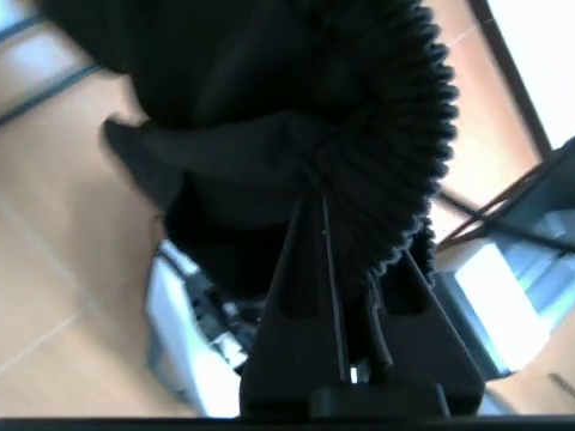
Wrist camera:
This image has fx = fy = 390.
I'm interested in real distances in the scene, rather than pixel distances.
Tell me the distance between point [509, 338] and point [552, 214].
They're about 14.2 cm apart.
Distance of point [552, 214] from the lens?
Roughly 41.3 cm.
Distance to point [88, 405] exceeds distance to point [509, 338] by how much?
That's about 71.1 cm.
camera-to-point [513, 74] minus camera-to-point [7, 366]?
Estimated 42.4 cm.
